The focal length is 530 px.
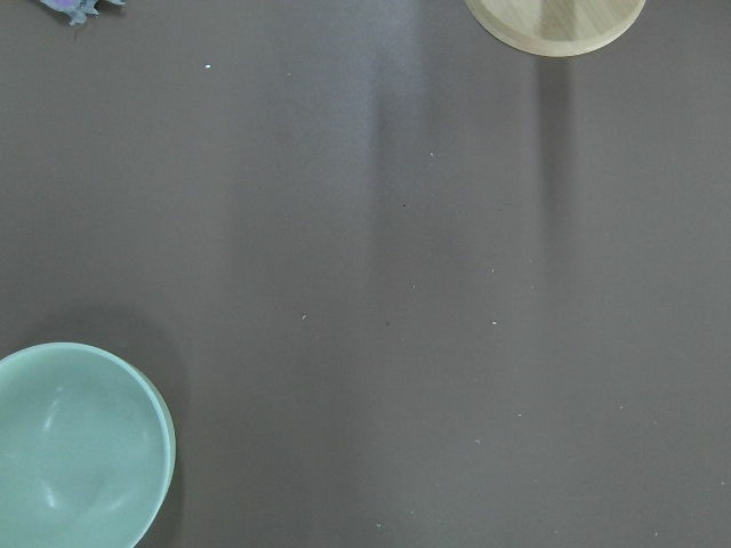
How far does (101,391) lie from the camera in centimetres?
35.2

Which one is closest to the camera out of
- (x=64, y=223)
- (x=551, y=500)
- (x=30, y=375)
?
(x=30, y=375)

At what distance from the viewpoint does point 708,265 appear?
1.236 feet

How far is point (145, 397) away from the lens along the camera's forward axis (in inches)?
13.32

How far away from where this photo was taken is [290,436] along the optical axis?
0.359m

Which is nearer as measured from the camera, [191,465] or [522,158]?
[191,465]

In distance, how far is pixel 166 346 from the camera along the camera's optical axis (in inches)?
14.49

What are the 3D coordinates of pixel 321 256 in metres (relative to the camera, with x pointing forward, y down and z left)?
(0.378, -0.012, 0.033)

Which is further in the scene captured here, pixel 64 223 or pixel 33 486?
pixel 64 223

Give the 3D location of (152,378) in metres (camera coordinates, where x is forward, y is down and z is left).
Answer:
(0.365, 0.073, 0.148)

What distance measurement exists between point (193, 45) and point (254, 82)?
0.057 metres

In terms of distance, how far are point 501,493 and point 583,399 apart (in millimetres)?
85

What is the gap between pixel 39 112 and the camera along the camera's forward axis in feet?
1.293

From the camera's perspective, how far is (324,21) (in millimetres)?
406

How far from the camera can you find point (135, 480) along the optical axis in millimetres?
347

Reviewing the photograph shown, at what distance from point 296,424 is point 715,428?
0.940ft

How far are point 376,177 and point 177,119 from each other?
155mm

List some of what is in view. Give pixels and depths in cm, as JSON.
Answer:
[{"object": "bowl", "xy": [75, 445], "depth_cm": 35.0}]
